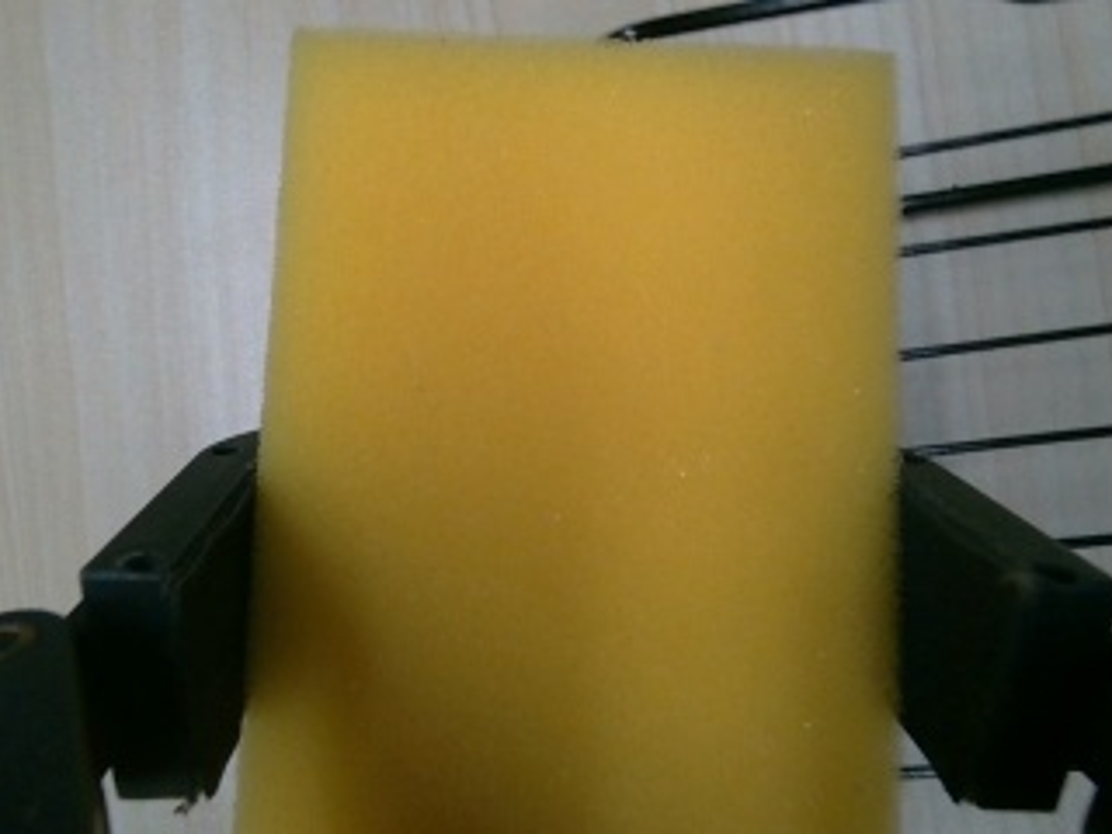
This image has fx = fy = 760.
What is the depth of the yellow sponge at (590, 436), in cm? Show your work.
Real size ≈ 6.1 cm
Edge pixels: (265, 433), (890, 439)
Size in the image = √((890 − 265)² + (439 − 433)²) = 625 px
Distance = focal length × real size ÷ size in the image = 760 × 6.1 ÷ 625 = 7.4 cm
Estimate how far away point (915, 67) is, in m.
0.17
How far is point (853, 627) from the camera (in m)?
0.07
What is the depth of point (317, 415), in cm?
7.2
